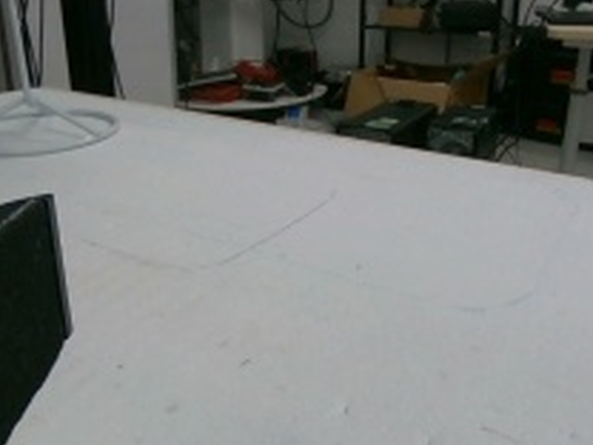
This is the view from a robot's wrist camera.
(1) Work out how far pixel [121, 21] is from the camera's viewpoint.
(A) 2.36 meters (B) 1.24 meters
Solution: (A)
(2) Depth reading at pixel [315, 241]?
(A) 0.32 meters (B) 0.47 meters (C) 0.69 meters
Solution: (A)
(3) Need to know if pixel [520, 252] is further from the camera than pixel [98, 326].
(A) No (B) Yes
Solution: (B)
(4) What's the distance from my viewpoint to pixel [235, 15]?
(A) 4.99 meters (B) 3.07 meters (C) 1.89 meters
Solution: (B)
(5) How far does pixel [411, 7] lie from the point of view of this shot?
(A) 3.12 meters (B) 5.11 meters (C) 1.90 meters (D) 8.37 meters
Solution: (A)
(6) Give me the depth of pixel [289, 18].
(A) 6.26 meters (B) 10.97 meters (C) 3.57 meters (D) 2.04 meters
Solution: (C)
